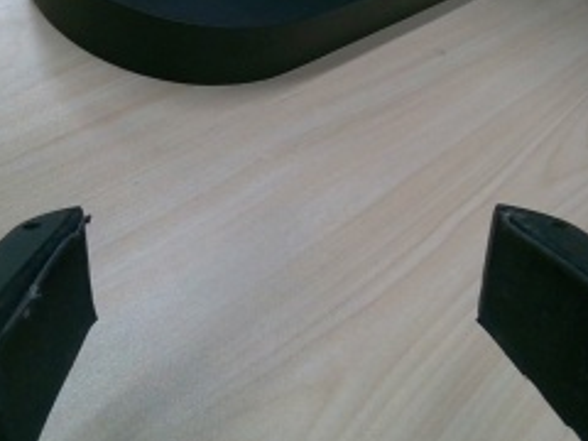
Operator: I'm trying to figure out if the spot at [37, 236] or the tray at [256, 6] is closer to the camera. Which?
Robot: the spot at [37, 236]
